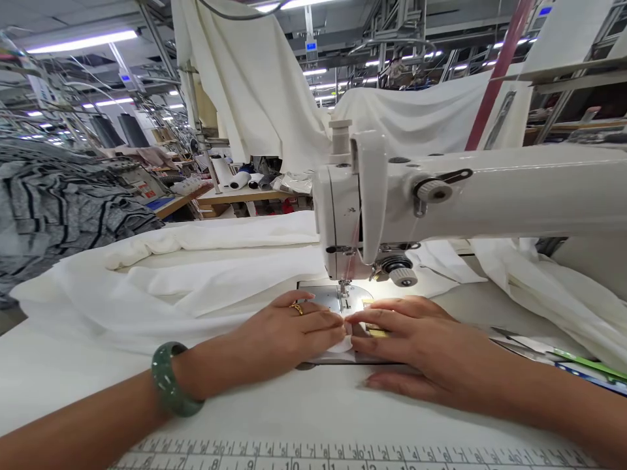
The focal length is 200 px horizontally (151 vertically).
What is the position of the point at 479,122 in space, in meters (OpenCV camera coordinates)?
(0.407, -0.366, 0.515)

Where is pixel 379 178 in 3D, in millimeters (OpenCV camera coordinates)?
(30, -34, 94)

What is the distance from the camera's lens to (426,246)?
0.366 meters

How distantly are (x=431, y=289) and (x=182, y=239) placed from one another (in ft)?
1.517

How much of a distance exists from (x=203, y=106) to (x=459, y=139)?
35.56 inches

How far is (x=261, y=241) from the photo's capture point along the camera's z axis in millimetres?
408

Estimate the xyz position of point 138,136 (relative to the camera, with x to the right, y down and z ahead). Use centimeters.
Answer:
(-81.0, -60.7, 89.0)

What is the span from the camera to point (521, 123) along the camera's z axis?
604mm

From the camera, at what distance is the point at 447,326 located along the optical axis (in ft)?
0.610

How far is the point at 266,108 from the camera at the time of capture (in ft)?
2.135

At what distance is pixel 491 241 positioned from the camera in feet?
0.967

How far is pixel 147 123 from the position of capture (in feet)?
13.576

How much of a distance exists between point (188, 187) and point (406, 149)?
0.916 metres

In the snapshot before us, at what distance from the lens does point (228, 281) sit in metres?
0.283

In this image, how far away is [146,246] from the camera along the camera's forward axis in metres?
0.402
